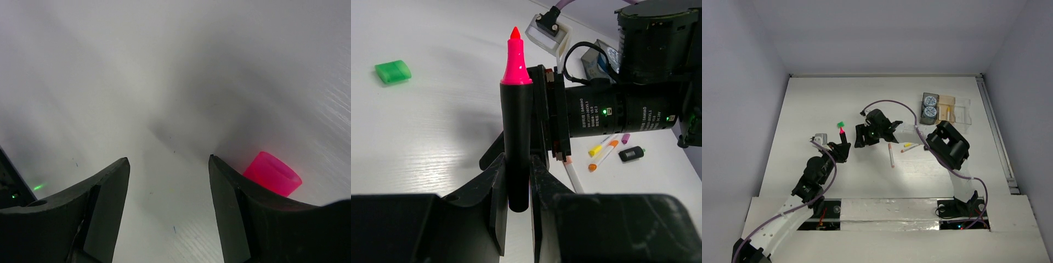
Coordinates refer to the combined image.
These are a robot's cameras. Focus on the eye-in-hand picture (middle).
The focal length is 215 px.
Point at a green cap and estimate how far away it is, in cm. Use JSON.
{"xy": [392, 71], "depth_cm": 25.4}
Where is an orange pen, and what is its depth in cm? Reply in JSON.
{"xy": [602, 158], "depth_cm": 40.9}
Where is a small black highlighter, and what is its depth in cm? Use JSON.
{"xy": [631, 154], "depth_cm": 46.0}
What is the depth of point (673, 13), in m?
0.152
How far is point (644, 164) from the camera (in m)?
0.495
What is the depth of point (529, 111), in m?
0.109
